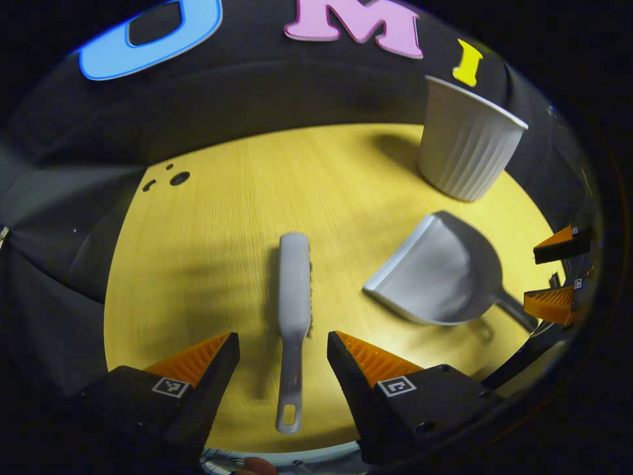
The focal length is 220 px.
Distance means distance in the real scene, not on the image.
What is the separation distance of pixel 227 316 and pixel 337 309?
148mm

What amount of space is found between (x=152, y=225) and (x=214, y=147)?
0.303 meters

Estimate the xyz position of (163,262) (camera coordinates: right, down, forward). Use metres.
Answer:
(-0.251, 0.047, 0.281)

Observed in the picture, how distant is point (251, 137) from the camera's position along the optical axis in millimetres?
497

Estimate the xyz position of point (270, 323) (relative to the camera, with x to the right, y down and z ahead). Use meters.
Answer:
(-0.056, 0.127, 0.248)

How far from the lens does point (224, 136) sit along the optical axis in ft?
1.492

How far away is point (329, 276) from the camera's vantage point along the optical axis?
28.7cm

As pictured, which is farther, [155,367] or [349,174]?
[349,174]

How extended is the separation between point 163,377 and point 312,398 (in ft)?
0.699

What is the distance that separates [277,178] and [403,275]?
312mm

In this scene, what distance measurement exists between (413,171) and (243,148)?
1.390 feet

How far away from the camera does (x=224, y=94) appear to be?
31.6cm

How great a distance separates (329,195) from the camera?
38.1 cm

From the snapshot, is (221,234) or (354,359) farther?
(221,234)

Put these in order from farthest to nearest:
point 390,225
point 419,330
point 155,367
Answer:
point 390,225, point 419,330, point 155,367

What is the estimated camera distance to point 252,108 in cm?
38.8

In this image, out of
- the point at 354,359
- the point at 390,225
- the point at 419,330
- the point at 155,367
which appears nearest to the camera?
the point at 155,367

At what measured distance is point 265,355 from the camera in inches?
8.76

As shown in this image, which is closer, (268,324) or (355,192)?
(268,324)

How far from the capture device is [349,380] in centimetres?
9.0

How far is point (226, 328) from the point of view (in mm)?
237

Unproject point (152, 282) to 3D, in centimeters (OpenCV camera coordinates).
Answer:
(-25.9, 8.4, 25.6)

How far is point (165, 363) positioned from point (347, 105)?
63.0 cm
